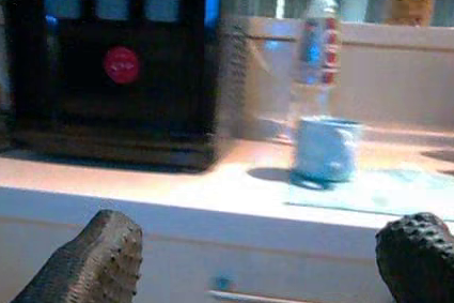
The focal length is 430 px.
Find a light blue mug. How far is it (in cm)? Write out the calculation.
Location: (327, 141)
Edge pixels: (296, 143), (354, 155)
Apparent size = √((354 − 296)² + (155 − 143)²) = 59 px
True size ≈ 7.2 cm
Distance from the camera = focal length × true size ÷ apparent size = 430 × 7.2 ÷ 59 = 52.5 cm
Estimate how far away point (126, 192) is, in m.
0.433
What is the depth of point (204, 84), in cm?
52.3
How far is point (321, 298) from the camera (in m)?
0.398
